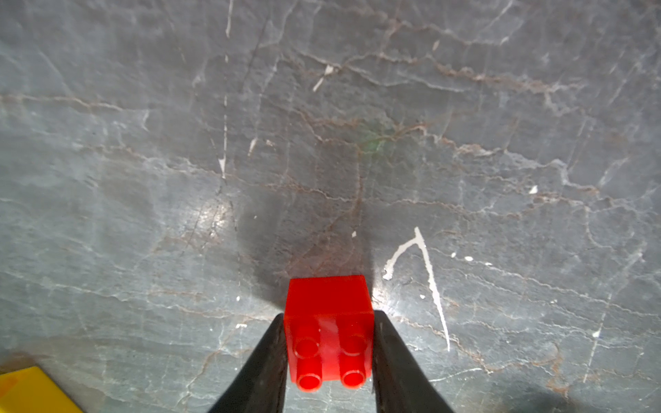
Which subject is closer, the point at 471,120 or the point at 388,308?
the point at 471,120

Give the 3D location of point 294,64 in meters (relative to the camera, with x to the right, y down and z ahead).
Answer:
(-0.011, -0.038, 0.070)

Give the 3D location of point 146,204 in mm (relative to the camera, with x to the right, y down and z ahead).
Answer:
(-66, 2, 83)

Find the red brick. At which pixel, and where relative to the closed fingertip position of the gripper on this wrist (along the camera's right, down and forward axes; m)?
[329,311], offset (0.000, -0.013, -0.013)

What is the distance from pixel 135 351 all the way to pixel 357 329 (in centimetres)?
10.5

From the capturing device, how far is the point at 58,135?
7.4 centimetres

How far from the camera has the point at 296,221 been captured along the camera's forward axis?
0.088 m

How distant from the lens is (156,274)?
0.305ft

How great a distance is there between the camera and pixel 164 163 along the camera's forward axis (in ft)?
0.257

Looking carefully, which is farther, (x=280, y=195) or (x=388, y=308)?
(x=388, y=308)

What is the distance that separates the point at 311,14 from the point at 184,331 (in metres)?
0.127

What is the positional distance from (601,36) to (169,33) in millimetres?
132

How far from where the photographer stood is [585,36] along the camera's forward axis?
72mm

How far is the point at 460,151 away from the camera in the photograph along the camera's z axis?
8.2 cm

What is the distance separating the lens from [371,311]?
0.270ft

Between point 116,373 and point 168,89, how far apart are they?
0.128m

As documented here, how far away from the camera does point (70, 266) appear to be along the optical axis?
0.090 meters
